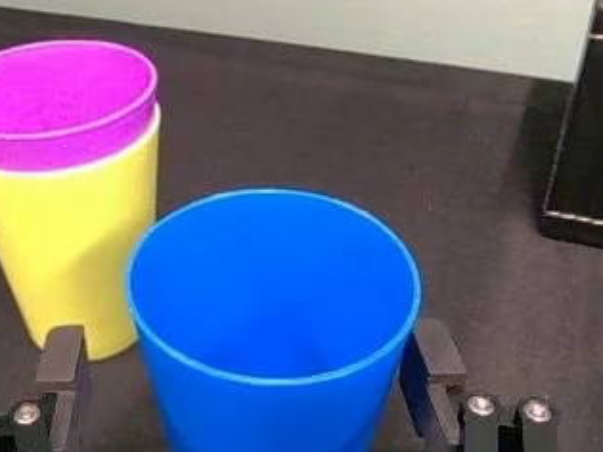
farther from lens, the point at (x=270, y=397) or the point at (x=358, y=305) = point at (x=358, y=305)
real distance the point at (x=6, y=223) to the point at (x=358, y=305) (mm) = 101
more distant of the point at (x=6, y=223) / the point at (x=67, y=357) = point at (x=6, y=223)
measured depth of the point at (x=345, y=353) (mm) = 203
3D distance between the point at (x=270, y=397) and the point at (x=345, y=353) (mm) = 63
deeper object, the point at (x=508, y=115) vs the point at (x=69, y=140) = point at (x=508, y=115)
